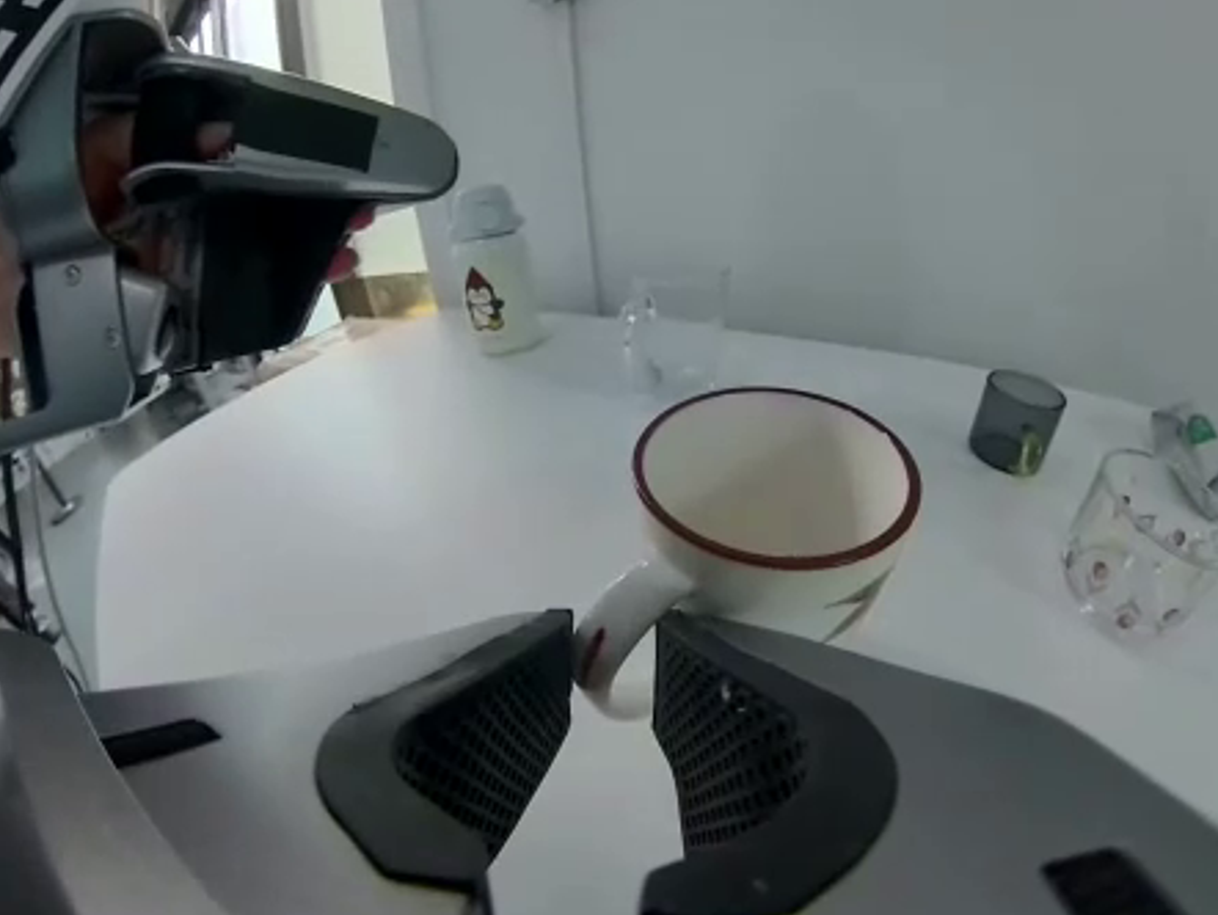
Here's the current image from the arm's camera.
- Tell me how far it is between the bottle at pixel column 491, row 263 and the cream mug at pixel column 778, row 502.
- 38.5 cm
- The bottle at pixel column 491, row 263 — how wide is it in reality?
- 7.8 cm
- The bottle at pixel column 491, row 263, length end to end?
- 17.7 cm
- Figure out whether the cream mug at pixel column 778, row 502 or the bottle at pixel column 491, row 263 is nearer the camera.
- The cream mug
